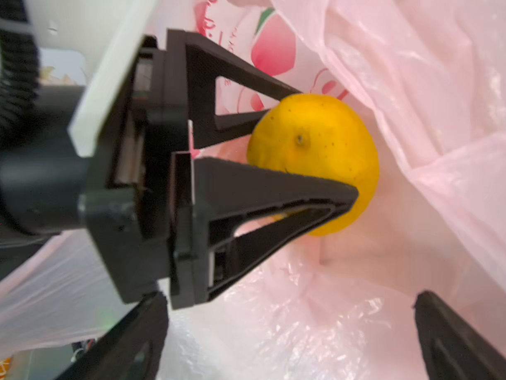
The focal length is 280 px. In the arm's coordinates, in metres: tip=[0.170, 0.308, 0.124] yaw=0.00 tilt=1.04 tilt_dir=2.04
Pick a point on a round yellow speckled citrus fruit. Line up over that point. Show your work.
Round yellow speckled citrus fruit: at (314, 167)
Where the gripper would land: (391, 293)
Error right in the image ≈ -0.001 m
Error up in the image ≈ 0.054 m
Image right, in the arm's axes = (cos(yaw), sin(yaw)) = (cos(0.00), sin(0.00)) = (1.000, 0.000)
Image up, in the arm's axes = (-sin(yaw), cos(yaw)) = (0.000, 1.000)
Move = error right × image right + error up × image up = -0.001 × (1.000, 0.000) + 0.054 × (0.000, 1.000) = (-0.001, 0.054) m
Target = tip + move = (0.170, 0.308) + (-0.001, 0.054) = (0.169, 0.362) m
Distance to move = √((-0.001)² + 0.054²) = 0.054 m
Lined up already (within 0.02 m)? 0.054 ≥ 0.02, so no
